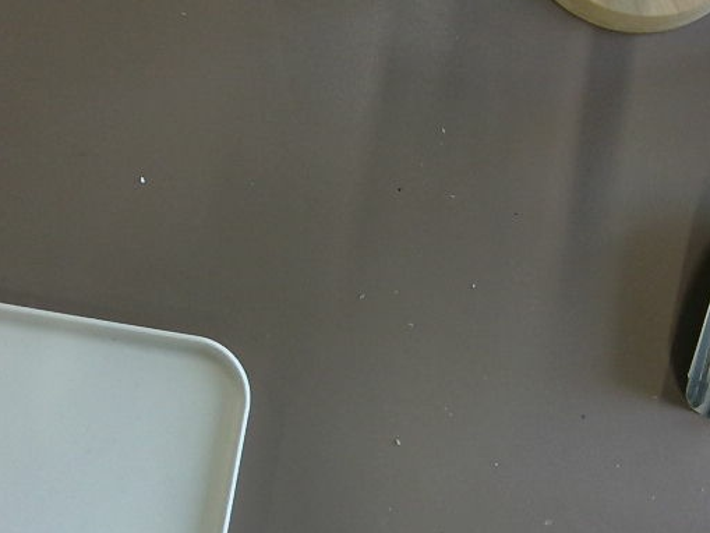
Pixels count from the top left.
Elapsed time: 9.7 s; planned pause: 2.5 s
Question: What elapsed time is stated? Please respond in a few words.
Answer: 9.7 s

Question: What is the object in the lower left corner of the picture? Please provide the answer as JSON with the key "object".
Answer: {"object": "pale tray with a raised rim and a rounded corner"}

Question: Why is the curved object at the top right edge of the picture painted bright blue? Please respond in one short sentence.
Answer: The curved object at the top right is not bright blue; it is a light wooden colour.

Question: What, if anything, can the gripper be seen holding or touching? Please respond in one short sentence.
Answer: The gripper cannot be seen holding or touching anything.

Question: For this image, determine the depth of the brown table at <399, 154>. Use centimeters. Answer in a sentence.
Answer: Along the camera's viewing axis, the brown table at <399, 154> is 38.1 cm out.

